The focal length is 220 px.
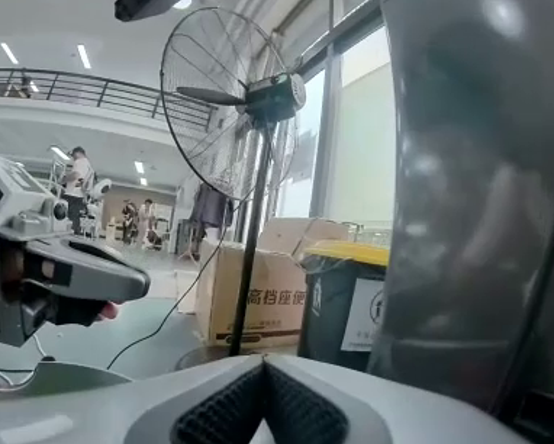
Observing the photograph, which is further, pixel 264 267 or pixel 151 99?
pixel 151 99

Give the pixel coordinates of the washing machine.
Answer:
[540, 164]

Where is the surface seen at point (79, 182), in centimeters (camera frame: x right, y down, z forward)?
(-290.5, -68.8, 256.4)

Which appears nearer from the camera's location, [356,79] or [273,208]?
[356,79]

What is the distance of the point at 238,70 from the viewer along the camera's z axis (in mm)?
712

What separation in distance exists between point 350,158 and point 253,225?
1.096m

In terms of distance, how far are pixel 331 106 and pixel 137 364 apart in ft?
6.772

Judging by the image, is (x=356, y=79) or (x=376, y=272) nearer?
(x=376, y=272)

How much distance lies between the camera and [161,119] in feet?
12.895

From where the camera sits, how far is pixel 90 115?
3.248 metres

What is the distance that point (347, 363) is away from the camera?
1.657 feet

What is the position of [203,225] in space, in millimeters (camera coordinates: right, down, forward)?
(-1032, 39, 2998)

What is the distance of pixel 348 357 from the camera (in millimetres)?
507

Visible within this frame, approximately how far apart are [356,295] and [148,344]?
0.828m

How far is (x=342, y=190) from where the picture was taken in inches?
58.65

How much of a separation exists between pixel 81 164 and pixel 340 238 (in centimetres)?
369.9

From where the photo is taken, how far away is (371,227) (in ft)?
3.913

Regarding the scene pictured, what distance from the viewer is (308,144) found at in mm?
1971
